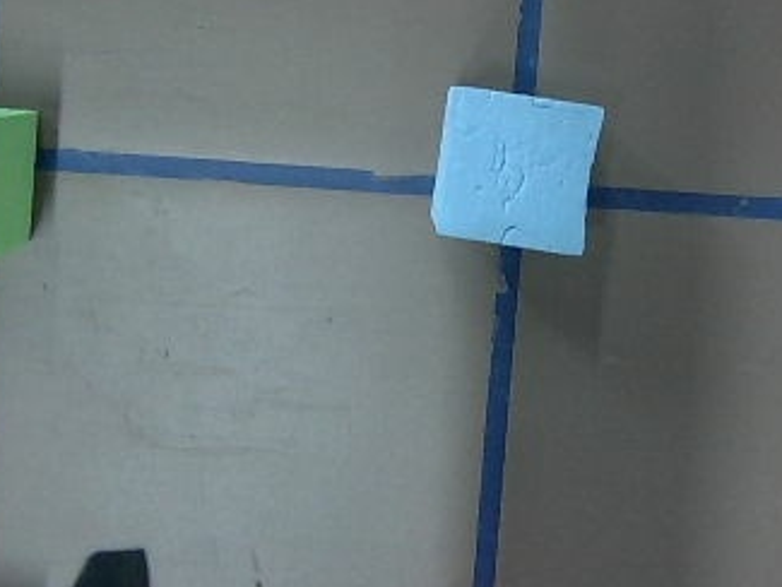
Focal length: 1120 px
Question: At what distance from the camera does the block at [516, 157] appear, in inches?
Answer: It's about 17.1 inches away.

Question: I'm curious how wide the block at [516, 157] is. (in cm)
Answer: It measures about 5.9 centimeters.

